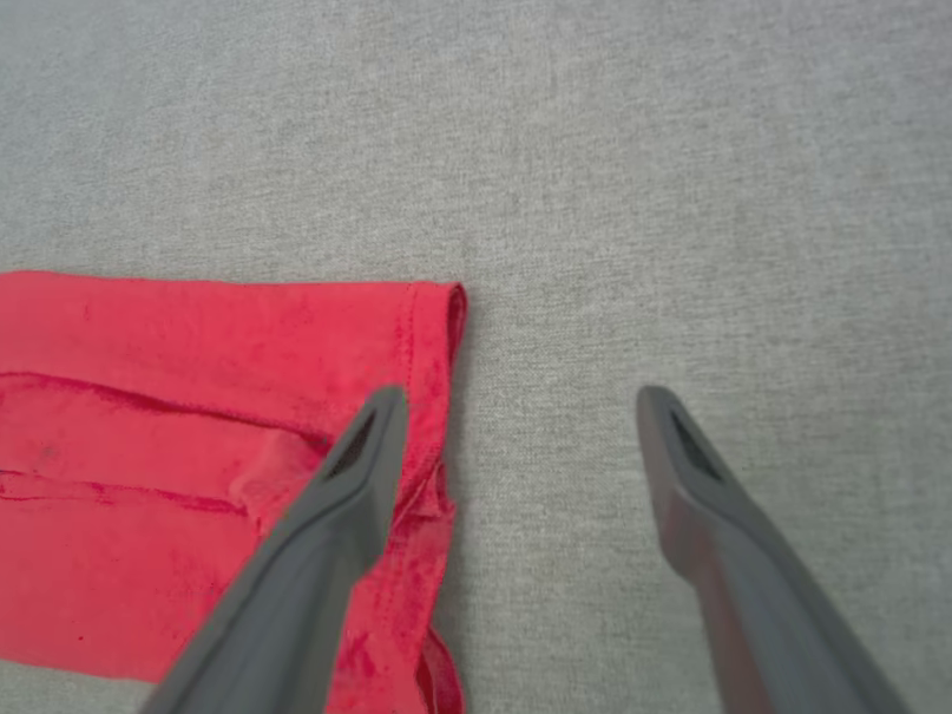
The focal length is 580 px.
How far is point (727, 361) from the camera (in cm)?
15.8
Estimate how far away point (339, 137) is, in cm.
21.0
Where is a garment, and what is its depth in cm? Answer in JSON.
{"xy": [46, 436], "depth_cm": 21.4}
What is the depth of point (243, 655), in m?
0.060
